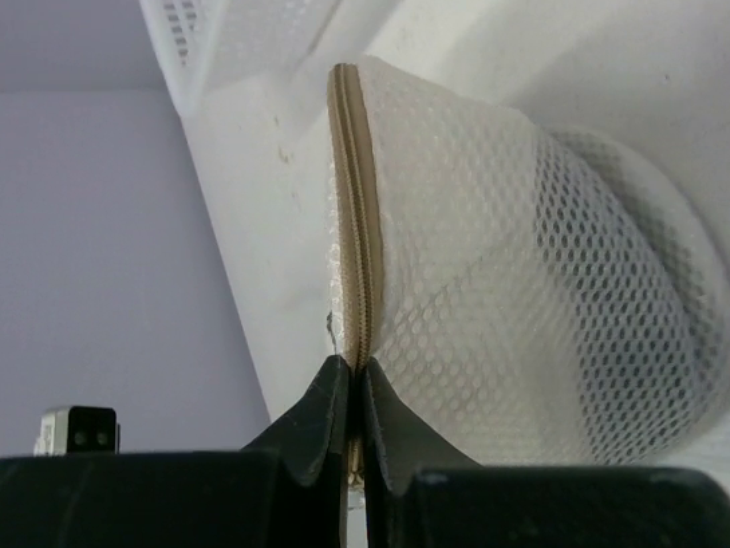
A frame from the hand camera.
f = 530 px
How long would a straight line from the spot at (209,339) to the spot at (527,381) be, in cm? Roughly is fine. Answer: About 67 centimeters apart.
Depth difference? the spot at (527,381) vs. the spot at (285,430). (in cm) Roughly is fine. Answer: Close to 8 centimeters.
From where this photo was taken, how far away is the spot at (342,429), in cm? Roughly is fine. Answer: It's about 10 centimeters away.
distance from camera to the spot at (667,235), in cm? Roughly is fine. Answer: Around 20 centimeters.
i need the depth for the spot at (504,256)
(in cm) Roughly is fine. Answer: Looks like 17 centimeters.
